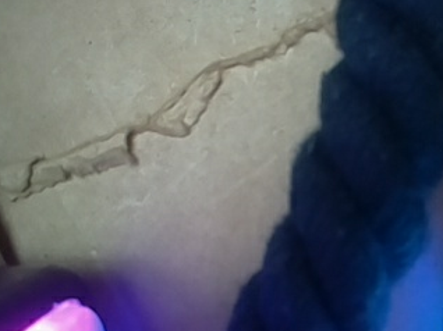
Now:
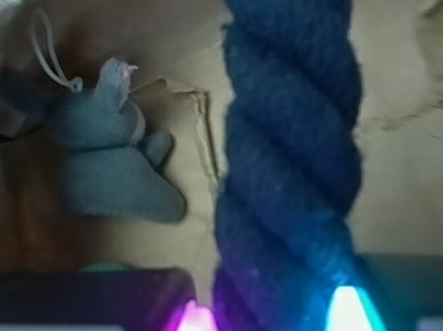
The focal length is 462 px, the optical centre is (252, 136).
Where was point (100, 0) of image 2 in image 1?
out of view
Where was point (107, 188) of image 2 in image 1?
out of view
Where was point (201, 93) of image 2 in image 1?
out of view
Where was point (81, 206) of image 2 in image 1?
out of view
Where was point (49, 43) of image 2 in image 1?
out of view
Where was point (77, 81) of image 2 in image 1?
out of view
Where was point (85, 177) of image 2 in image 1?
out of view
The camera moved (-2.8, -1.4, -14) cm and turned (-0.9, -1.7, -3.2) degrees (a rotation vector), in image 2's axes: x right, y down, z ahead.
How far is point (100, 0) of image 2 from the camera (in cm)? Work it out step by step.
Match in image 1: out of view, so can't triangulate
Depth by eye ≈ 18.9 cm
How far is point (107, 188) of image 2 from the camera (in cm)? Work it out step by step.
Match in image 1: out of view, so can't triangulate
Depth by eye ≈ 19.0 cm
